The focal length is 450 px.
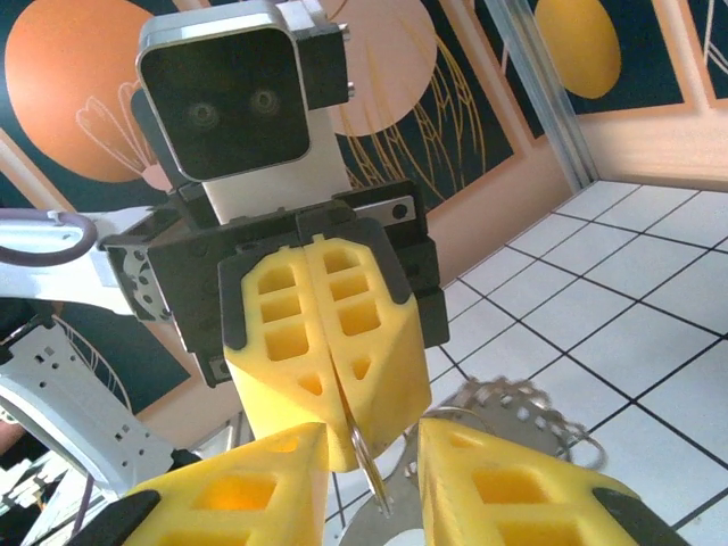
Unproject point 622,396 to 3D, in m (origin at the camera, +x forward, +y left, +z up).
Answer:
(0.409, -0.238, -0.109)

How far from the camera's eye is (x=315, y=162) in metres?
0.16

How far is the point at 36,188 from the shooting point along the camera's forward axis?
0.67 m

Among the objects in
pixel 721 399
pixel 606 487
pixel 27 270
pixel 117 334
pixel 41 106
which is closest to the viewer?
pixel 606 487

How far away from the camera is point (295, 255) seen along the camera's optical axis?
0.452 ft

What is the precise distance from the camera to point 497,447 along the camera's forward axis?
76mm

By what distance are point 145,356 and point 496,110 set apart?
2.429ft

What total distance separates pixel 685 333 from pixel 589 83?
44.6 cm

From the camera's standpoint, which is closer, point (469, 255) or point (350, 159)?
point (350, 159)

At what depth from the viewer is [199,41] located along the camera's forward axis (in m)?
0.12

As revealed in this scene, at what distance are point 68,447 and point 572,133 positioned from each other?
84.7 centimetres

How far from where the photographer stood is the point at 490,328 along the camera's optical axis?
2.000 ft

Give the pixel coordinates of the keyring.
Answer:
(381, 497)

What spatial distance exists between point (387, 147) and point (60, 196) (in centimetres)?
51.9

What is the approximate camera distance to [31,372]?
0.39 meters

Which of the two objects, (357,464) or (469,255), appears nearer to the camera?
(357,464)

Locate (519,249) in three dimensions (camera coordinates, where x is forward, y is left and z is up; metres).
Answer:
(0.741, -0.257, 0.046)

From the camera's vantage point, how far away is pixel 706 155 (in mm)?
579
